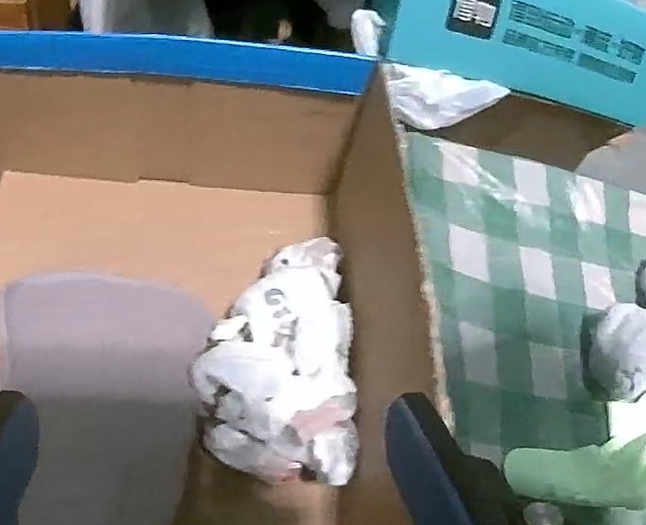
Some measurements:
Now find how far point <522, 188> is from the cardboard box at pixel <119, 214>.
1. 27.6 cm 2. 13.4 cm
1
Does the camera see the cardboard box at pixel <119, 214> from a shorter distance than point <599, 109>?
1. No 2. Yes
2
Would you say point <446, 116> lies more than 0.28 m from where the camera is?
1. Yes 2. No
1
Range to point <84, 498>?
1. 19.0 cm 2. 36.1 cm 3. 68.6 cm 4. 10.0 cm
1
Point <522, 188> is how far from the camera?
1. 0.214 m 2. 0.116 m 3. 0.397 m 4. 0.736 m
3
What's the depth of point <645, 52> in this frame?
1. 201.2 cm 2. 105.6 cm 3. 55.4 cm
3
